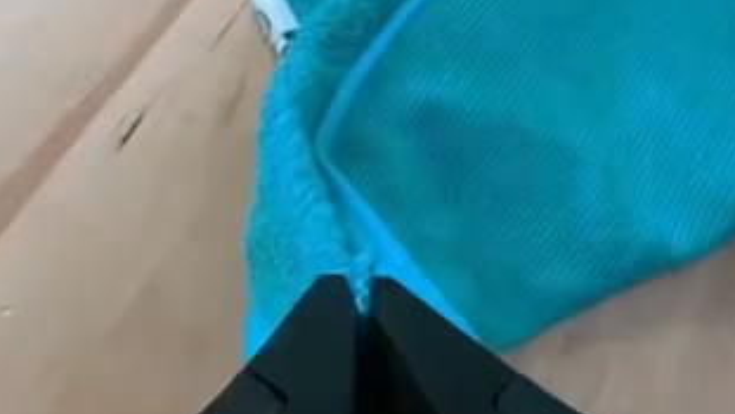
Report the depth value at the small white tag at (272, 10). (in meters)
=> It's about 0.238 m away.
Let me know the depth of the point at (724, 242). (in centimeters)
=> Estimated at 22.8 cm.
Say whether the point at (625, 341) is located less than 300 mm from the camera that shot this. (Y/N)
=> Y.
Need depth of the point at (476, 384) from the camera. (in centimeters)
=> It's 7.4 cm away.
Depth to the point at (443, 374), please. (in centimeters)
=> Close to 7.5 cm.
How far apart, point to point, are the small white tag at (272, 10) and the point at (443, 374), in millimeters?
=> About 184 mm.
